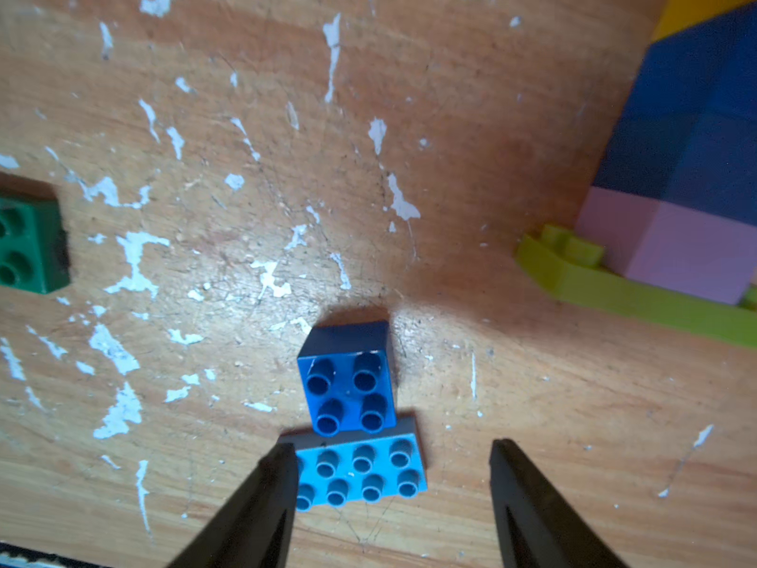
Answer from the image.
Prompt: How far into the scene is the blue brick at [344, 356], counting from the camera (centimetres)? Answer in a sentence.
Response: It's 11.0 cm away.

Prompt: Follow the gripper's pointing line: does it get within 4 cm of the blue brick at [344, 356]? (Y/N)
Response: Y

